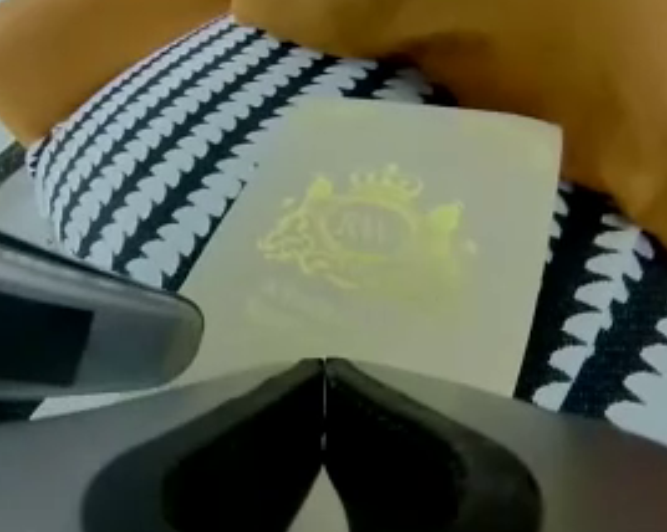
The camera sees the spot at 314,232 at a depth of 17 centimeters.
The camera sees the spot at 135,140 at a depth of 33 centimeters.
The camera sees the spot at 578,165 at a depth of 17 centimeters.
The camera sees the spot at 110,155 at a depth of 33 centimeters.
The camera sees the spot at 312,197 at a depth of 18 centimeters.
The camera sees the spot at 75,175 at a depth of 34 centimeters.
